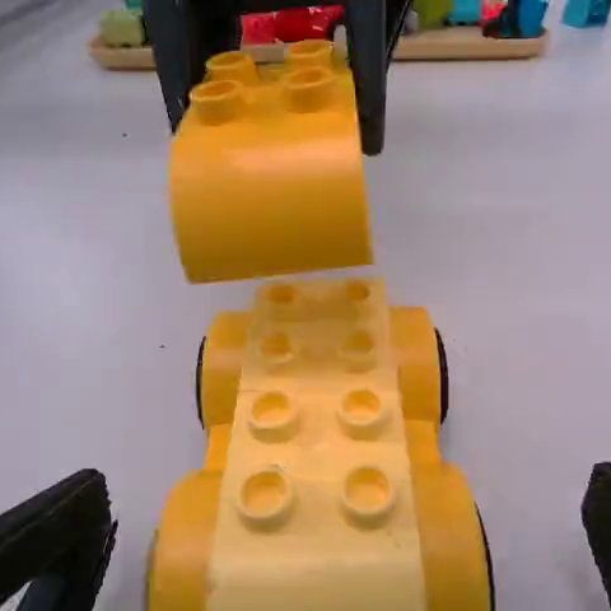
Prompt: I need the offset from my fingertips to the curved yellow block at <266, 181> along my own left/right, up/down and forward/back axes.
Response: The displacement from the fingertips to the curved yellow block at <266, 181> in the end-effector frame is 0.013 meters to the left, 0.057 meters up and 0.007 meters forward.

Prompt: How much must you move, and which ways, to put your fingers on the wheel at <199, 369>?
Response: Reaching the wheel at <199, 369> means the fingers travel 0.038 meters to the left, 0.005 meters up and 0.035 meters forward.

